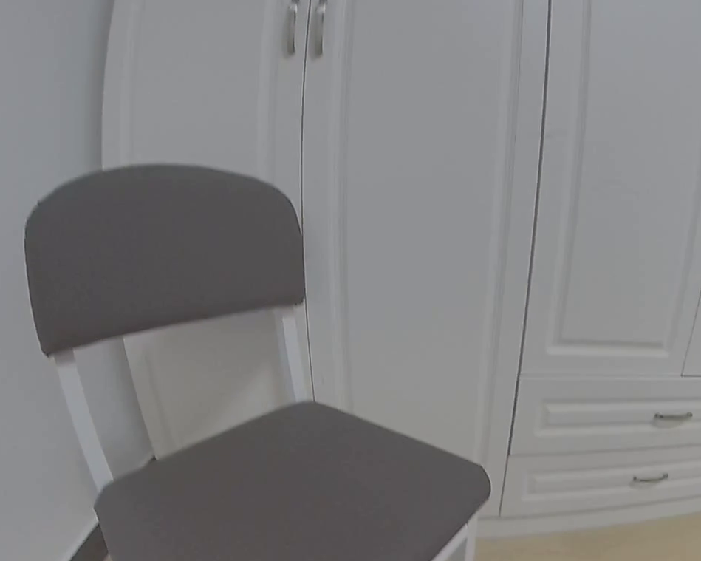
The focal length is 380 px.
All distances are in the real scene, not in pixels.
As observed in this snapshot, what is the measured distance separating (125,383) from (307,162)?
80.9 cm

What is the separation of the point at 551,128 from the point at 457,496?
1.994 ft

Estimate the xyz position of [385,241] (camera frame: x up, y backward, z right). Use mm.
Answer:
(68, -672, 59)

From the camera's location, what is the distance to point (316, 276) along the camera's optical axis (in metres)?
0.70

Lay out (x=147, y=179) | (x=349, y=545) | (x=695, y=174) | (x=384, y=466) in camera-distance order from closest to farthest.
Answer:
1. (x=349, y=545)
2. (x=384, y=466)
3. (x=147, y=179)
4. (x=695, y=174)

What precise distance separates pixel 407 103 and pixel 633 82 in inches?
16.23

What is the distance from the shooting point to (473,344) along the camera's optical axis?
677mm

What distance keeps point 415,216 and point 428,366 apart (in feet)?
0.89

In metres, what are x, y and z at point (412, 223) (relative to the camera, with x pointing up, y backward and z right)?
(0.098, -0.662, 0.102)

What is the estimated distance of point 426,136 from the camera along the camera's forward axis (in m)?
0.64

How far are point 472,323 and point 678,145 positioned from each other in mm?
538

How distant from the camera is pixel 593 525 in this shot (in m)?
0.70

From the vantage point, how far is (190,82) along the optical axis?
676 millimetres

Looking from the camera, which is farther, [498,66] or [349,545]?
[498,66]

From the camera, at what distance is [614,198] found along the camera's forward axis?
0.60m

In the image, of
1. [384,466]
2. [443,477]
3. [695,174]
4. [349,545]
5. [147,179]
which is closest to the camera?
[349,545]

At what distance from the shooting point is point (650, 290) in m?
0.61

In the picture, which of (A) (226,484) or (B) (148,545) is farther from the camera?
(A) (226,484)

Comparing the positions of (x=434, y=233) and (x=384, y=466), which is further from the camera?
(x=434, y=233)

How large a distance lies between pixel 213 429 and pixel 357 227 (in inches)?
19.71

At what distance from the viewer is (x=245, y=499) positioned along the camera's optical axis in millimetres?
378

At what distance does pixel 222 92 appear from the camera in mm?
671

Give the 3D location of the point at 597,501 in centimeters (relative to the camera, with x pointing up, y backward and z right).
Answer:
(-51.6, -68.6, 58.7)
